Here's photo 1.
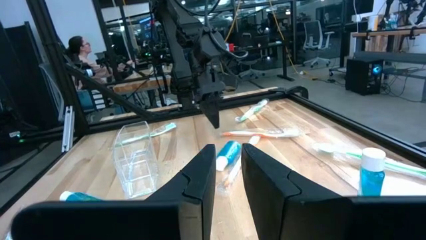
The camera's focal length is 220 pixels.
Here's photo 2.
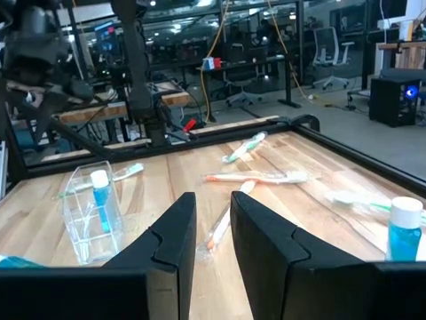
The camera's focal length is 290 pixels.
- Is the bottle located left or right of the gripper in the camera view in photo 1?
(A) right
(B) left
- A
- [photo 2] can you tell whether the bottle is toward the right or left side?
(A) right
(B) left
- A
